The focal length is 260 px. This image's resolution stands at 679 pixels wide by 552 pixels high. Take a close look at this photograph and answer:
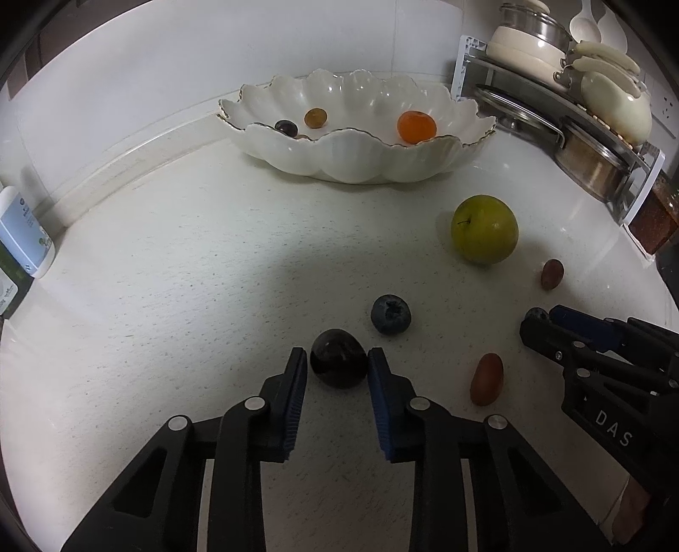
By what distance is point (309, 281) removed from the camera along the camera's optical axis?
162 mm

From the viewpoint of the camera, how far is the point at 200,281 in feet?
0.532

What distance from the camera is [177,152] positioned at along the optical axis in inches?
10.72

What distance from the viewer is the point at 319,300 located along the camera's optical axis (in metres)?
0.154

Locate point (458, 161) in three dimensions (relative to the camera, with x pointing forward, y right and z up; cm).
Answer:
(18.1, 10.0, 10.5)

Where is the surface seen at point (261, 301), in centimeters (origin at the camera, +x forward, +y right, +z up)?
(15.4, -4.6, -0.8)

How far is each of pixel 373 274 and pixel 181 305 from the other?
5.06 inches

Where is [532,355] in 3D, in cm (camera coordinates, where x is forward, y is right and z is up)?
(12.9, 12.6, -4.3)

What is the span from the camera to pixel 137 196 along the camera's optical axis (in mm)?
233

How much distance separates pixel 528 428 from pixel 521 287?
0.333ft

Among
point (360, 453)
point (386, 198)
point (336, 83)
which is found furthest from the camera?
point (336, 83)

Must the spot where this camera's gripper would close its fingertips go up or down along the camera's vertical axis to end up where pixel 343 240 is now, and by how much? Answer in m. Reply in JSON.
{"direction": "up", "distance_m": 0.069}

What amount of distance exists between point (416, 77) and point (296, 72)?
245 mm

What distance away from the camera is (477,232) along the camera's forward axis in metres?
0.143

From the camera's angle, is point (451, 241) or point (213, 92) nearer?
point (451, 241)

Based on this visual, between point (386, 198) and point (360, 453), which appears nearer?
point (360, 453)

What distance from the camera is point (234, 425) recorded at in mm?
66

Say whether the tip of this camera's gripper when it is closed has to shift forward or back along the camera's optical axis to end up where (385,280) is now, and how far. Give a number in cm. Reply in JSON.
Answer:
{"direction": "forward", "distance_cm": 3.1}

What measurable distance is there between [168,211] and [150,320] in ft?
0.401

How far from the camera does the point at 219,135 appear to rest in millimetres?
290

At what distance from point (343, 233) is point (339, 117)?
8.75 inches

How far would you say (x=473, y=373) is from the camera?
4.99 inches

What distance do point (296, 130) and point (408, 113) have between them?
0.419 feet

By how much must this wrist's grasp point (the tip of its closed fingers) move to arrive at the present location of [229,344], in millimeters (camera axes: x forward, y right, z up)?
(7, -61, 3)

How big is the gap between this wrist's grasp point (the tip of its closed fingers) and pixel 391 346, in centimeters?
3.1

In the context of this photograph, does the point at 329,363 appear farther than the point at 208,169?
No

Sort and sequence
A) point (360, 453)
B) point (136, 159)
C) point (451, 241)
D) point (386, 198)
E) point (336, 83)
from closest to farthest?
1. point (360, 453)
2. point (451, 241)
3. point (386, 198)
4. point (136, 159)
5. point (336, 83)
